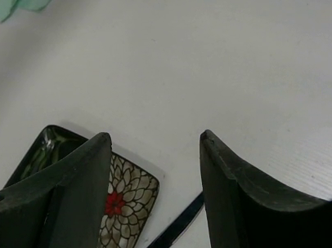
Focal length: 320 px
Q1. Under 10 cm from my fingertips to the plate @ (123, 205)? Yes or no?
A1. no

